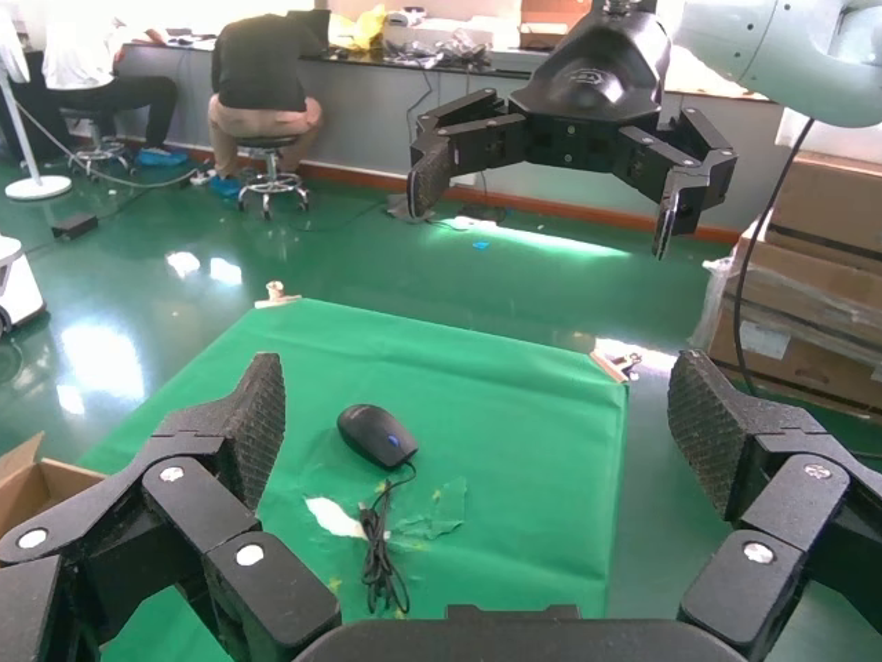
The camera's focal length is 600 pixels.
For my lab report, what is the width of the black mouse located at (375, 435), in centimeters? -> 5.9 centimeters
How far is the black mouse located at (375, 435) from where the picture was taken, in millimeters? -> 679 millimeters
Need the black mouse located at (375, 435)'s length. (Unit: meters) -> 0.098 meters
